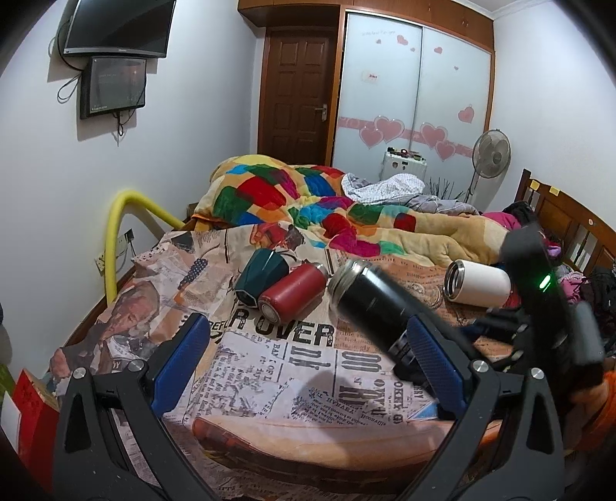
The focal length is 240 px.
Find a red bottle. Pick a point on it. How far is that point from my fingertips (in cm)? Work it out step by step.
Where the fingertips would meet: pixel (307, 310), depth ≈ 13.1 cm
Red bottle: pixel (283, 301), depth ≈ 33.8 cm
Forward = object depth − fingertip depth = 33.8 − 13.1 = 20.7 cm
Right of the fingertips ≈ -3.6 cm
Down from the fingertips ≈ 4.3 cm
Total distance = √(forward² + right² + down²) = √(20.7² + (-3.6)² + 4.3²) = 21.4 cm
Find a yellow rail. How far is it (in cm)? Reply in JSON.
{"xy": [127, 197], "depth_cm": 97.6}
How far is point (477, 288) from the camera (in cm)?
35.9
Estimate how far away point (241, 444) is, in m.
0.20
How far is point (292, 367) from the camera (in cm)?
30.2
